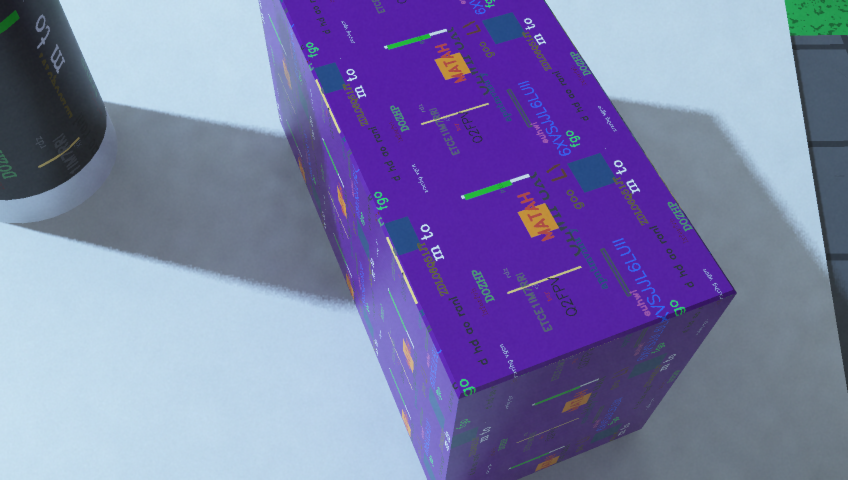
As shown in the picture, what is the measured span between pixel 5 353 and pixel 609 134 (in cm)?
20.7

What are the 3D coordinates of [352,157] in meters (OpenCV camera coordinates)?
(-0.018, -0.020, 0.221)

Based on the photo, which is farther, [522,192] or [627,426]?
[627,426]

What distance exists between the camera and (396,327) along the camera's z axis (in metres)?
0.237

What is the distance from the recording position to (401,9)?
0.247 m

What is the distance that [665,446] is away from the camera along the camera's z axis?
0.928 ft

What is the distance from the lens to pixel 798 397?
0.960 ft

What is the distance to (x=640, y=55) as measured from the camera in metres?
0.368

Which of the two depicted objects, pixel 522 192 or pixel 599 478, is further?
pixel 599 478

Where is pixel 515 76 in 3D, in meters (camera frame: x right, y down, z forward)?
(0.024, -0.043, 0.236)

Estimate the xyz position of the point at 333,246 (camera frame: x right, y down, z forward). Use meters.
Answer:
(-0.032, 0.002, 0.311)

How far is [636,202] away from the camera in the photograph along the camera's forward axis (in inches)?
8.50

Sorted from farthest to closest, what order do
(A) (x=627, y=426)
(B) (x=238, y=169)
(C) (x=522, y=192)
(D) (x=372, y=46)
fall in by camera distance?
(B) (x=238, y=169)
(A) (x=627, y=426)
(D) (x=372, y=46)
(C) (x=522, y=192)

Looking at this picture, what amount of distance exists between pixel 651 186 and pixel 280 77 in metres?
0.139

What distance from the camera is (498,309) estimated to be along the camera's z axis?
0.200 metres

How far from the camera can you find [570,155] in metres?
0.223

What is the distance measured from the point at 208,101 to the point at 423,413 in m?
0.171

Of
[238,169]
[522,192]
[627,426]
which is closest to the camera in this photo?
[522,192]

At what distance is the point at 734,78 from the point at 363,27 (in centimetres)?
18.7

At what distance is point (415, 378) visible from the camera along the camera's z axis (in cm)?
23.4

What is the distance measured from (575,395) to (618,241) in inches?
1.62

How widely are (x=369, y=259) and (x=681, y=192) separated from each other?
0.145 m

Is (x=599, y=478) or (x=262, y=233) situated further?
(x=262, y=233)
